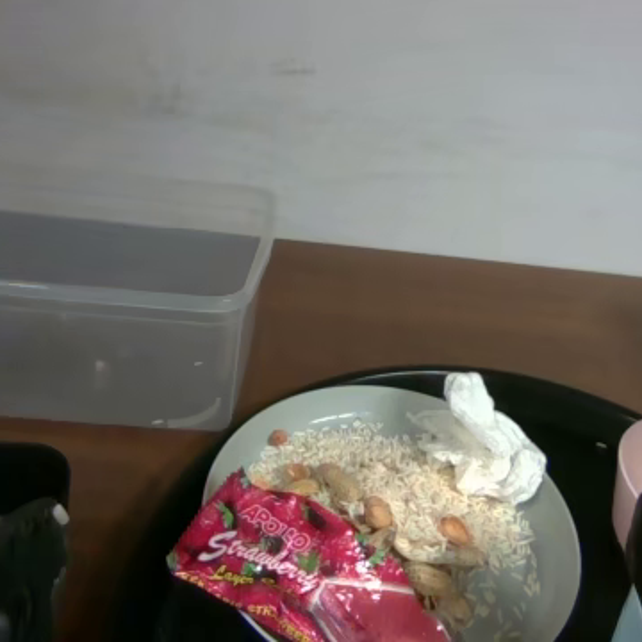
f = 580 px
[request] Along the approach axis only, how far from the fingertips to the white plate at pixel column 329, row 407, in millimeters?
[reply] about 228mm
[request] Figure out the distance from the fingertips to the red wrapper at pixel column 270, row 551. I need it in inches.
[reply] about 6.5in
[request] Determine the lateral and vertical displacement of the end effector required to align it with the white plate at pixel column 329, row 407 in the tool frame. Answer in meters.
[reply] 0.014m to the left / 0.133m down
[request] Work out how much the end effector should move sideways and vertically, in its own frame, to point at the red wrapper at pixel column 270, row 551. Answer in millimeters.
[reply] 34mm to the left / 122mm down
